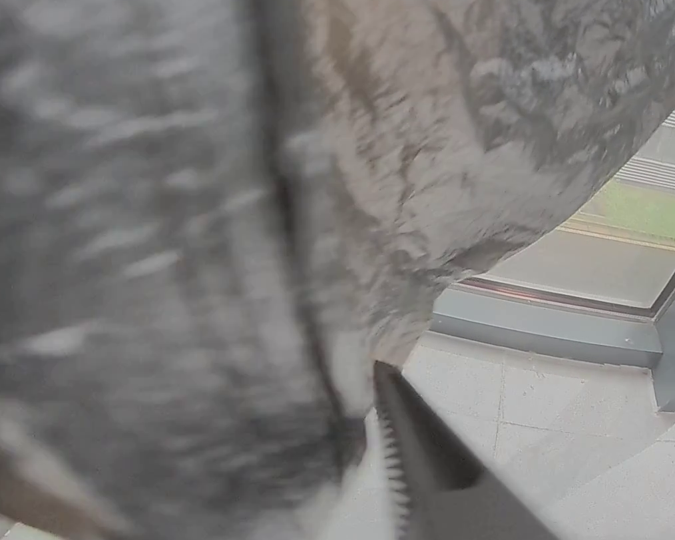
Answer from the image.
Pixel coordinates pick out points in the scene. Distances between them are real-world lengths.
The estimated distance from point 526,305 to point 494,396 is 15.8 cm.
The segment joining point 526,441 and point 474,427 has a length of 8.0 cm.
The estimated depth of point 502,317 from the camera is 54.0 cm.
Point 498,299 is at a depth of 56.0 cm.
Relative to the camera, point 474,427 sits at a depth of 47.9 cm.
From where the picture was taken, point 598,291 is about 51.9 cm away.
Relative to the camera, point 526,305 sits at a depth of 54.8 cm.
